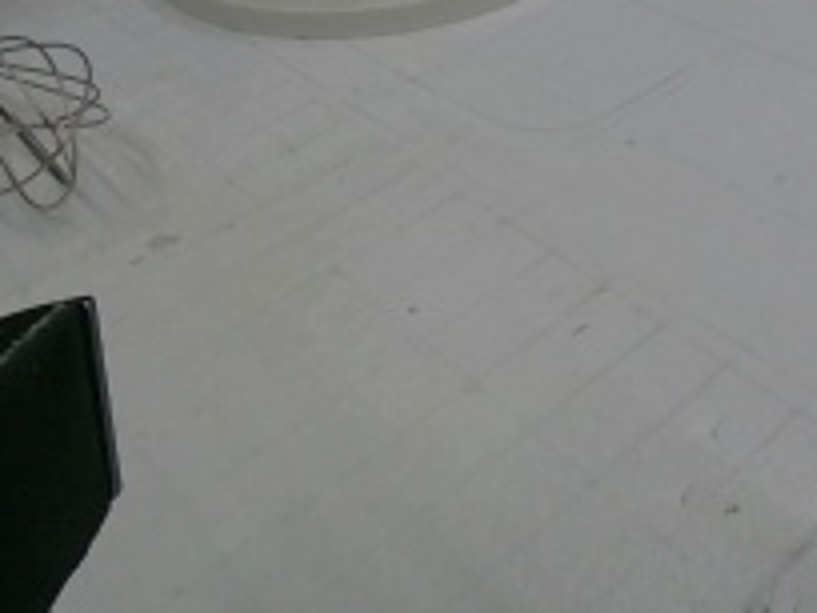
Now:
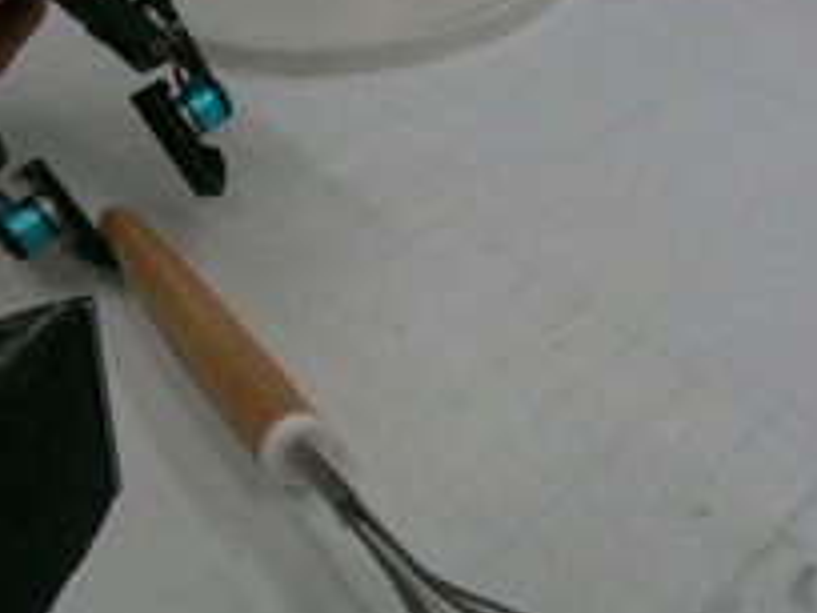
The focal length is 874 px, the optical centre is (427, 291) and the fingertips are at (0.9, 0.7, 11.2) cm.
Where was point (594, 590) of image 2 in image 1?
[621, 591]
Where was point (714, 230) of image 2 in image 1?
[741, 209]
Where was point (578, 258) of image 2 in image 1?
[599, 237]
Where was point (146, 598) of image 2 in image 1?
[147, 594]
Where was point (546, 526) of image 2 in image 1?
[570, 522]
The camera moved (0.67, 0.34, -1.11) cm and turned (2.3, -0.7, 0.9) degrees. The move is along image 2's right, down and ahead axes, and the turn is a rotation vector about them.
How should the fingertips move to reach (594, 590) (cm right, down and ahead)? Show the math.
Match in image 1: (621, 591)
Lens distortion: small
Without the rotation = (621, 591) rotated by (-2.3, 0.7, -0.9) degrees = (640, 628)
Shift in x = 640 - 594 = 46 px
Pixels from centre = 640 - 427 = 213 px
Depth = (focal length * move right - pixels from centre * move ahead) / shift = (874 * 0.67 - 213 * (-1.11)) / 46 = (585.58 - (-236.43)) / 46 = 822.01 / 46 = 17.9 cm
Right of the camera = (x - centre x) * depth / focal length = (594 - 427) * 17.9 / 874 = 3.4 cm
Down from the camera = (y - centre y) * depth / focal length = (590 - 291) * 17.9 / 874 = 6.1 cm
Offset = (right, down, depth) - fingertips = (3.4, 6.1, 17.9) - (0.9, 0.7, 11.2) = (2.5, 5.4, 6.7) cm
Is that point where the fingertips would close? no
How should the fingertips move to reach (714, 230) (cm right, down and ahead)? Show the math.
Match in image 1: (741, 209)
Lens distortion: small
Without the rotation = (741, 209) rotated by (-2.3, 0.7, -0.9) degrees = (751, 239)
Shift in x = 751 - 714 = 37 px
Pixels from centre = 751 - 427 = 324 px
Depth = (focal length * move right - pixels from centre * move ahead) / shift = (874 * 0.67 - 324 * (-1.11)) / 37 = (585.58 - (-359.64)) / 37 = 945.22 / 37 = 25.5 cm
Right of the camera = (x - centre x) * depth / focal length = (714 - 427) * 25.5 / 874 = 8.4 cm
Down from the camera = (y - centre y) * depth / focal length = (230 - 291) * 25.5 / 874 = -1.8 cm
Offset = (right, down, depth) - fingertips = (8.4, -1.8, 25.5) - (0.9, 0.7, 11.2) = (7.5, -2.5, 14.3) cm
Is that point where the fingertips would close? no
